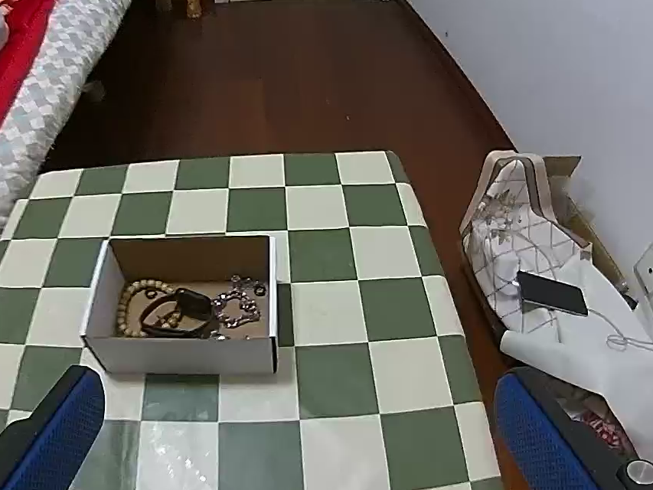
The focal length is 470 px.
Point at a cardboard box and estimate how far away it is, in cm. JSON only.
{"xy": [197, 262], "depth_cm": 49.4}
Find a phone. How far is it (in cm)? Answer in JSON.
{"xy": [537, 290], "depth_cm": 79.4}
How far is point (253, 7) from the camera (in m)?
2.204
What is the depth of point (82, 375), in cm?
9.9
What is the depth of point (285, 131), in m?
1.456
